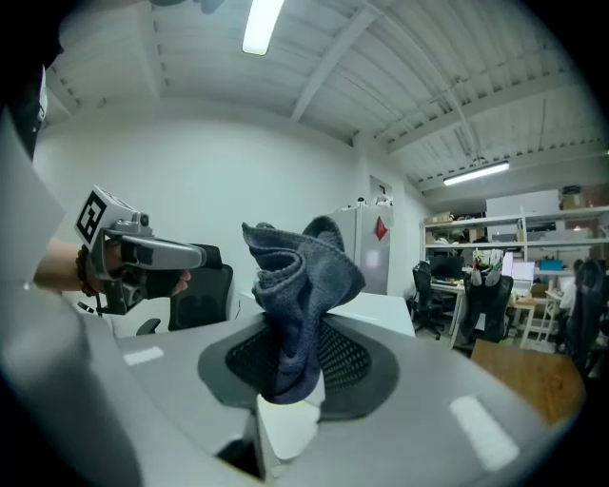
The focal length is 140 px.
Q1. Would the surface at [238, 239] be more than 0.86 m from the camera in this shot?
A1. Yes.

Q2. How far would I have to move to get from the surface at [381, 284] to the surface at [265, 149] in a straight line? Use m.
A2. Approximately 1.697 m.

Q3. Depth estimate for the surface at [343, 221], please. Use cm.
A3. Approximately 106.3 cm.

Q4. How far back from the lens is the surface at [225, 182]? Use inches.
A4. Approximately 45.5 in.

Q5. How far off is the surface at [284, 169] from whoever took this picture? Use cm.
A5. Approximately 138.5 cm.

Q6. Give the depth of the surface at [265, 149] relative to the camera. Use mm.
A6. Approximately 1306 mm.

